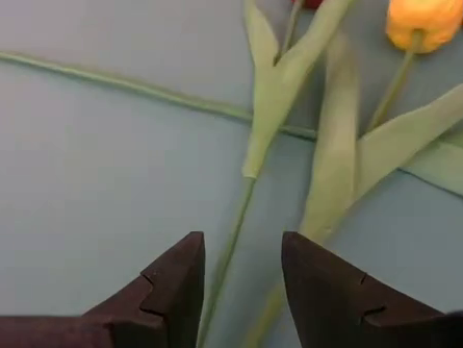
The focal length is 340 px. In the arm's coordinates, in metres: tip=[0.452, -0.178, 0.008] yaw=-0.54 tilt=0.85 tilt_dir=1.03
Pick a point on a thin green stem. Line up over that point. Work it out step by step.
Thin green stem: pixel (233, 234)
Going straight down, the gripper lands at: (244, 261)
Gap right in the picture ~ -0.004 m
Gap up in the picture ~ 0.010 m
Picture right, in the arm's axes = (cos(yaw), sin(yaw)) = (cos(-0.54), sin(-0.54)) = (0.858, -0.514)
Picture up, in the arm's axes = (-sin(yaw), cos(yaw)) = (0.514, 0.858)
Move = gap right * picture right + gap up * picture up = -0.004 * (0.858, -0.514) + 0.010 * (0.514, 0.858) = (0.002, 0.011) m
Target = tip + move = (0.452, -0.178) + (0.002, 0.011) = (0.454, -0.167) m
Length of the move = sqrt(0.002**2 + 0.011**2) = 0.011 m
Lined up before the move (within 0.02 m)? 0.011 < 0.02, so yes
